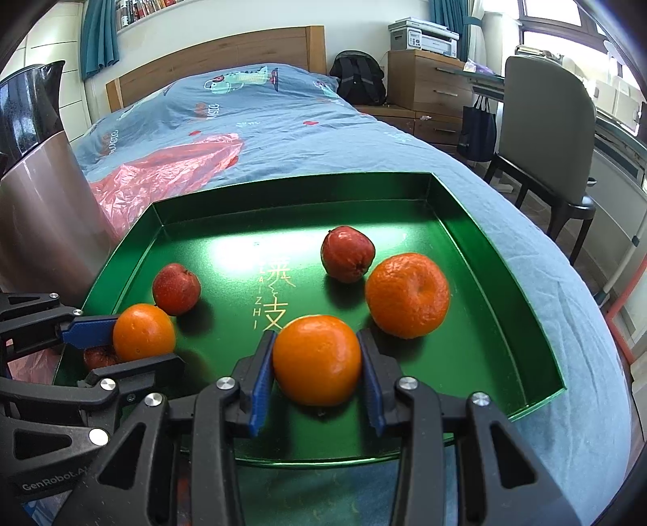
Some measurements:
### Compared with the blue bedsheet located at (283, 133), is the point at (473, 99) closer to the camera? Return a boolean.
false

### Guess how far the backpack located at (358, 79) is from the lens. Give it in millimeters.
1164 mm

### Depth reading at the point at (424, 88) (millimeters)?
1080 mm

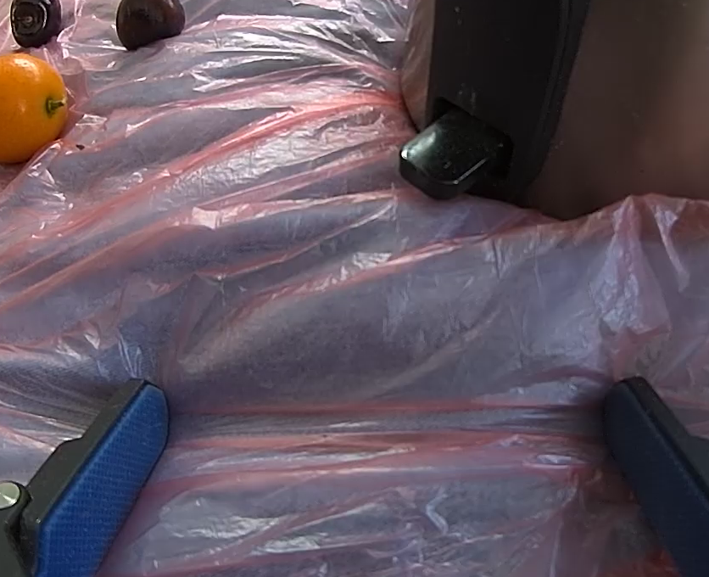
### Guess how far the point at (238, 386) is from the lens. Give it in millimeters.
95 mm

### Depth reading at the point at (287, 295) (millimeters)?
104 mm

